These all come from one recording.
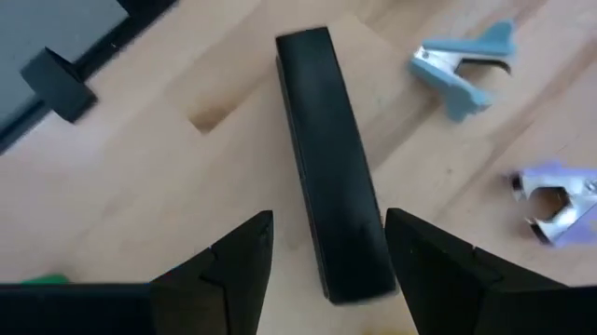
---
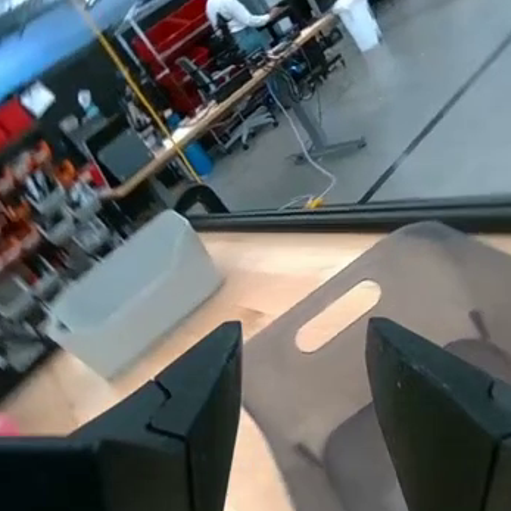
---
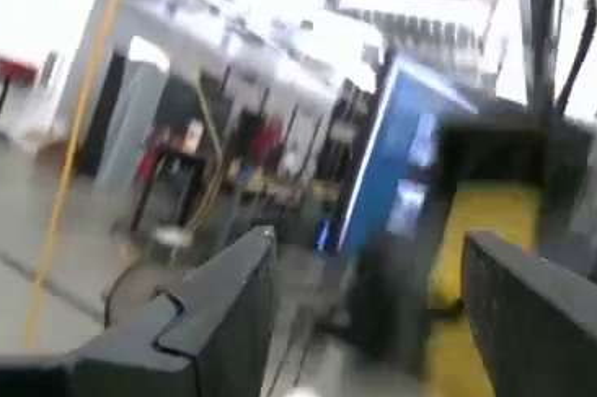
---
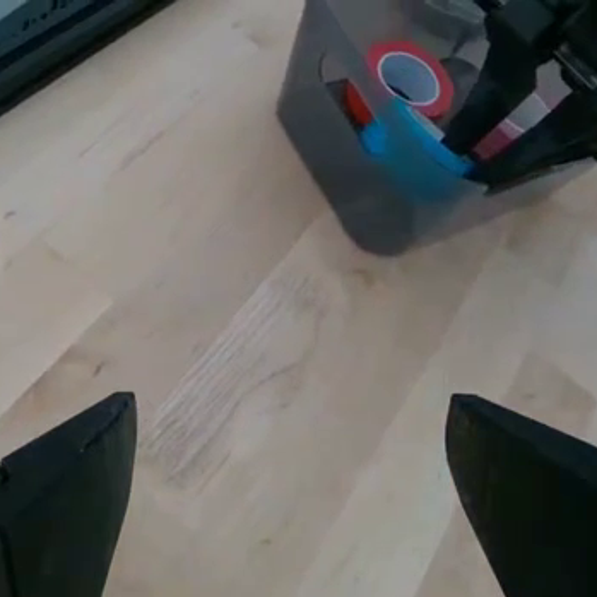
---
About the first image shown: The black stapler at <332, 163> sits 13.8 centimeters from the camera.
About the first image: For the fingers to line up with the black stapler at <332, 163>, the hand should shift 0.4 centimeters right.
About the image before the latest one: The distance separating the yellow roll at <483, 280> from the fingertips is 2.5 centimeters.
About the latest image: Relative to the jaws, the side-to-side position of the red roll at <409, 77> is 9.6 centimeters right.
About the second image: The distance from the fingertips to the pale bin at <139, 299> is 42.3 centimeters.
